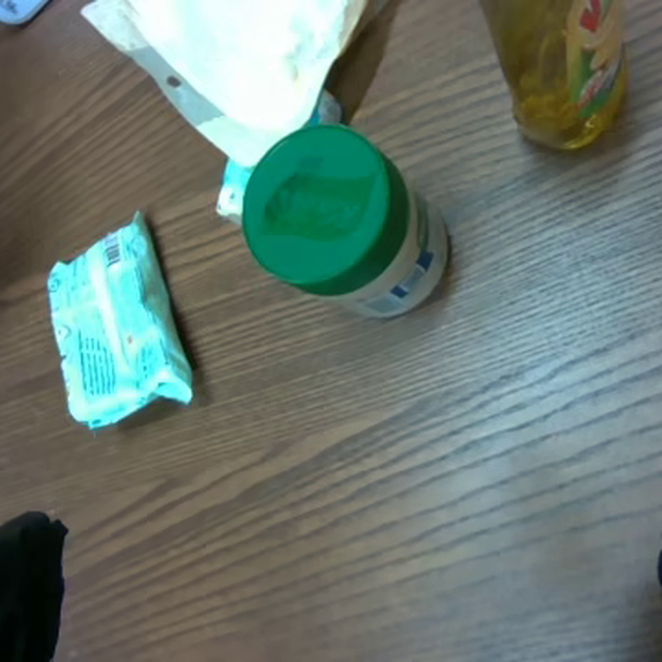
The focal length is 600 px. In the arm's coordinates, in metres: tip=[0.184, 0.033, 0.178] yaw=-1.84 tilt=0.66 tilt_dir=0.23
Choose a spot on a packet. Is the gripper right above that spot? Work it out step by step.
Packet: at (122, 357)
Going straight down, the gripper lands at: (523, 462)
Gap right in the image ≈ -0.221 m
Gap up in the image ≈ 0.052 m
Image right, in the arm's axes = (cos(yaw), sin(yaw)) = (cos(-1.84), sin(-1.84)) = (-0.266, -0.964)
Image up, in the arm's axes = (-sin(yaw), cos(yaw)) = (0.964, -0.266)
Move = gap right · image right + gap up · image up = -0.221 · (-0.266, -0.964) + 0.052 · (0.964, -0.266) = (0.109, 0.199) m
Target = tip + move = (0.184, 0.033) + (0.109, 0.199) = (0.293, 0.232) m
Length of the move = √(0.109² + 0.199²) = 0.227 m
Lined up (within 0.02 m)? 0.227 ≥ 0.02, so no
